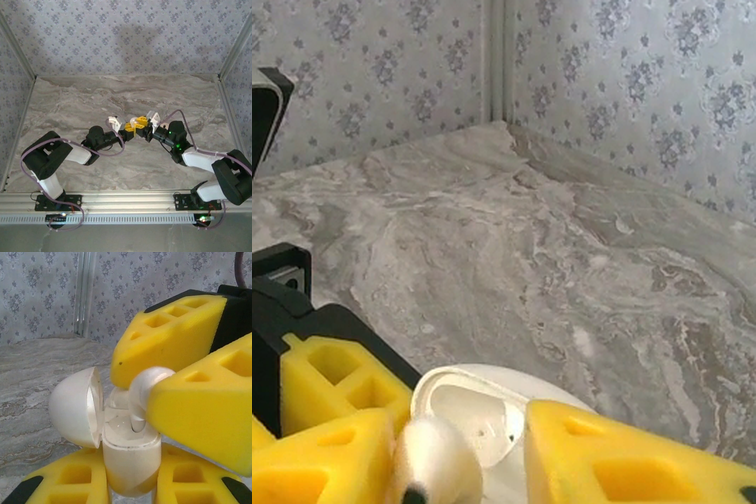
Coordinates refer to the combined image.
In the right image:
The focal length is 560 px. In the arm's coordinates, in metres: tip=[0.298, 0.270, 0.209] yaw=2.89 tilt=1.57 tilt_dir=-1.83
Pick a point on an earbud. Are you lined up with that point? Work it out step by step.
Earbud: pixel (432, 479)
Going straight down, the gripper lands at: (461, 431)
Error right in the picture ≈ -0.004 m
Error up in the picture ≈ -0.012 m
Picture right, in the arm's axes = (cos(yaw), sin(yaw)) = (cos(2.89), sin(2.89)) = (-0.969, 0.249)
Picture up, in the arm's axes = (-sin(yaw), cos(yaw)) = (-0.249, -0.969)
Move = error right × picture right + error up × picture up = -0.004 × (-0.969, 0.249) + (-0.012) × (-0.249, -0.969) = (0.007, 0.011) m
Goal = tip + move = (0.298, 0.270) + (0.007, 0.011) = (0.305, 0.281) m
Distance to move = √(0.007² + 0.011²) = 0.013 m
Lined up (within 0.02 m)? 0.013 < 0.02, so yes
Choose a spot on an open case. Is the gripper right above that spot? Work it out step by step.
Open case: pixel (496, 414)
Going straight down, the gripper lands at: (461, 431)
Error right in the picture ≈ 0.007 m
Error up in the picture ≈ 0.009 m
Picture right, in the arm's axes = (cos(yaw), sin(yaw)) = (cos(2.89), sin(2.89)) = (-0.969, 0.249)
Picture up, in the arm's axes = (-sin(yaw), cos(yaw)) = (-0.249, -0.969)
Move = error right × picture right + error up × picture up = 0.007 × (-0.969, 0.249) + 0.009 × (-0.249, -0.969) = (-0.009, -0.007) m
Goal = tip + move = (0.298, 0.270) + (-0.009, -0.007) = (0.289, 0.263) m
Distance to move = √((-0.009)² + (-0.007)²) = 0.011 m
Lined up (within 0.02 m)? 0.011 < 0.02, so yes
